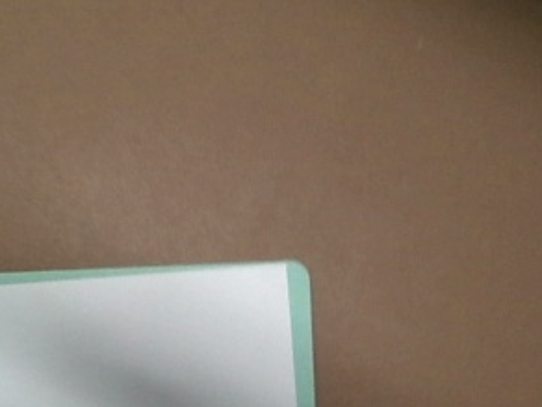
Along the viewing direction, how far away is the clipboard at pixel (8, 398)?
0.322m

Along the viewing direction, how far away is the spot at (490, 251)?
0.360m

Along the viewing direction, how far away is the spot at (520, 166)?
0.367m

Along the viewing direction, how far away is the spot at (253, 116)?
0.353m

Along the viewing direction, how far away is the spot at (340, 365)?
0.345m

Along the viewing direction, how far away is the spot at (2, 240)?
0.332m

